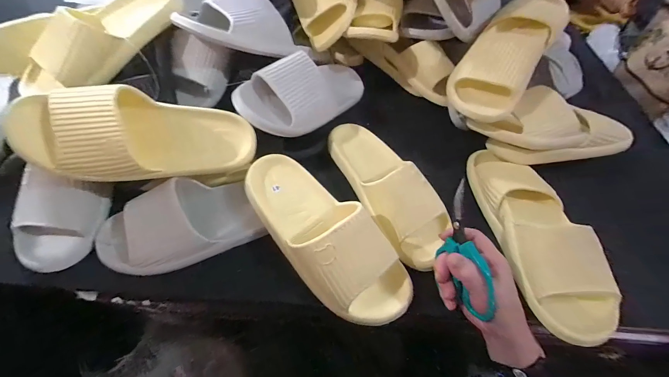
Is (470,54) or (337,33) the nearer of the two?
(470,54)

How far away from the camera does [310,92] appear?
0.450 m

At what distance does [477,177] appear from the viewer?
45.2 cm

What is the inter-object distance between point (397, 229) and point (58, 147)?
1.350ft

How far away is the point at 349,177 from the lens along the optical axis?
0.448 metres

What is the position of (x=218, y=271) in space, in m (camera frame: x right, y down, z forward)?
(-0.284, 0.205, 0.703)

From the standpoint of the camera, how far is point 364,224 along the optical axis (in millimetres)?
341

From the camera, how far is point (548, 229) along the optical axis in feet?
1.163

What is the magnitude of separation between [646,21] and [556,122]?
0.583m

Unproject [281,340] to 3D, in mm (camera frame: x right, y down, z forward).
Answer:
(-118, 341, 642)

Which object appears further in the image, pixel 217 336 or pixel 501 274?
pixel 217 336

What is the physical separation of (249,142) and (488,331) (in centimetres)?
38.1

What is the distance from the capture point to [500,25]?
49.4 centimetres

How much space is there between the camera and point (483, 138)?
48.3cm

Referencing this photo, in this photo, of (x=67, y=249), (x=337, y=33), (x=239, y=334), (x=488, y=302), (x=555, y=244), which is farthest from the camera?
(x=239, y=334)

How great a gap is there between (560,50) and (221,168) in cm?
68.9

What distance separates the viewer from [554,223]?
1.214ft

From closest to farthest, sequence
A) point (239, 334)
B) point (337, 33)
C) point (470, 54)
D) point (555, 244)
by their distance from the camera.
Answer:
point (555, 244) → point (470, 54) → point (337, 33) → point (239, 334)

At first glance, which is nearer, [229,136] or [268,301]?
[229,136]

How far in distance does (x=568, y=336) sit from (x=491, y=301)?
0.290ft

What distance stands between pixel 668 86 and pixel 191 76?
93.1 cm

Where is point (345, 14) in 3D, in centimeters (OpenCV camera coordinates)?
(1.8, -29.5, 48.4)

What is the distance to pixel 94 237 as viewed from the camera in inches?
15.03
